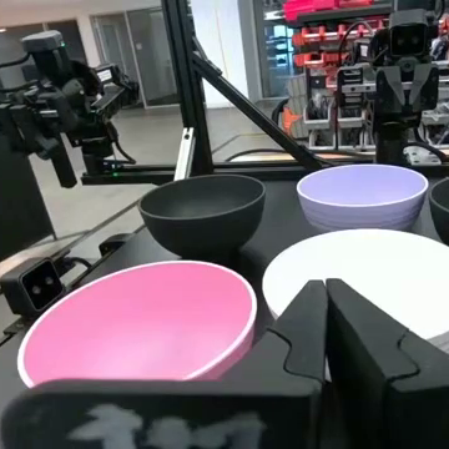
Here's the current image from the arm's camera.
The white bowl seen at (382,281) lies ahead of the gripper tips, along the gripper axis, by 0.195 m.
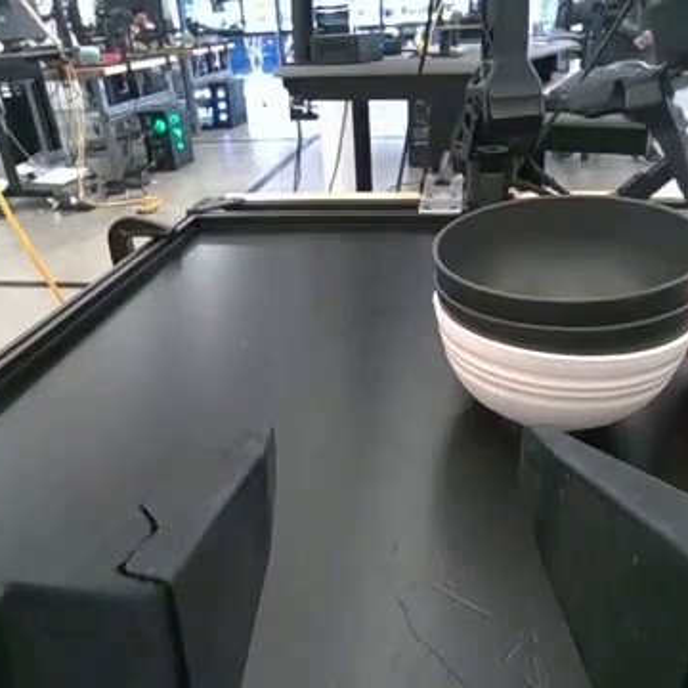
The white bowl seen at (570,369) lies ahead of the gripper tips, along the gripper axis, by 0.183 m.
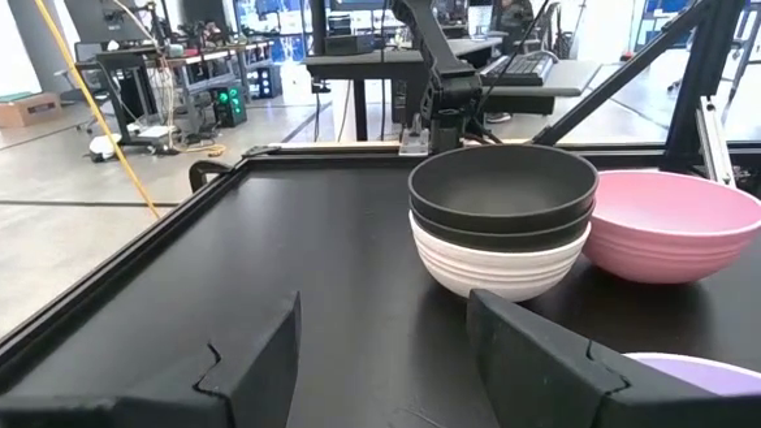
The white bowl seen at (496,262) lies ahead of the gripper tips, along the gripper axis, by 0.183 m.
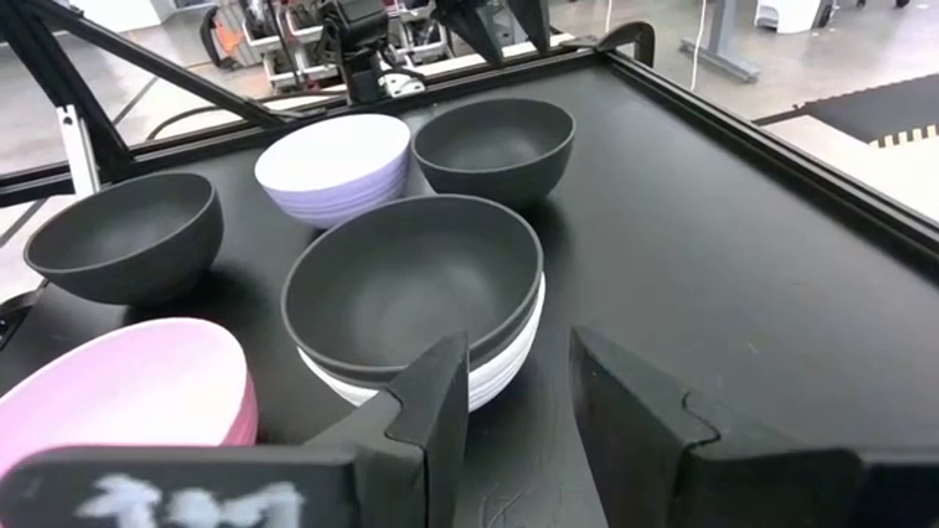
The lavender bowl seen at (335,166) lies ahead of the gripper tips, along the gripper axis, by 0.414 m.
